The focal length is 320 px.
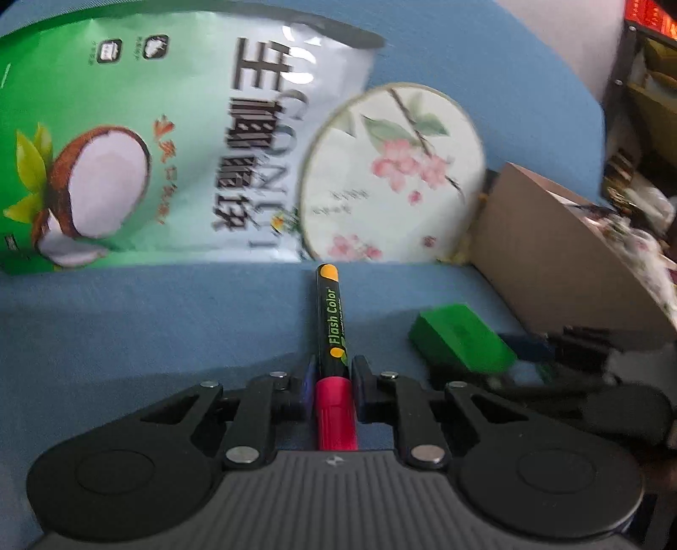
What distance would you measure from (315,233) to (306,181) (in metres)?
0.045

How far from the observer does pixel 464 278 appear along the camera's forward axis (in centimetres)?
29.8

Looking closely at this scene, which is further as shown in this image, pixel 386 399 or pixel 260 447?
pixel 386 399

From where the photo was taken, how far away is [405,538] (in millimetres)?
36

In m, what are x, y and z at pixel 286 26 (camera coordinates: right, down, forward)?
(-0.031, -0.169, 0.153)

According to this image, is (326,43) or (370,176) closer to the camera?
(326,43)

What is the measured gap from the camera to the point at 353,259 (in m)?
0.285

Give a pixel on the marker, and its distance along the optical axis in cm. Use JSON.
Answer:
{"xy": [331, 322], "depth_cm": 16.9}

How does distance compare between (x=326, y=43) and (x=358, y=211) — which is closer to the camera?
(x=326, y=43)

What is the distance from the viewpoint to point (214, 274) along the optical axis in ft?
0.677

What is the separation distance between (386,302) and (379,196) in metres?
0.095

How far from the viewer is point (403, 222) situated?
0.285m

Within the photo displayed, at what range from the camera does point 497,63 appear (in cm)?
24.5

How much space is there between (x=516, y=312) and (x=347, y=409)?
0.234m

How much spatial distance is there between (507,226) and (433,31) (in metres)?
0.205

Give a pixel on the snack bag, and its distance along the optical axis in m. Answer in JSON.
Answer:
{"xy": [169, 152], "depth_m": 0.165}

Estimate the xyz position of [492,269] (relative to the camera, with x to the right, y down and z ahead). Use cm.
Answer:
(16.7, -1.5, 30.1)

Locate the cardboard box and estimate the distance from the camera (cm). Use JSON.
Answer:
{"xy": [563, 262], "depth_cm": 22.0}

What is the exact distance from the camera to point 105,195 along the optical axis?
154mm

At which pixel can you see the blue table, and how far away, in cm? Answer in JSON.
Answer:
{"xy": [148, 322], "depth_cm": 15.6}

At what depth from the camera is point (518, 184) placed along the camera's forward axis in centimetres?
25.9
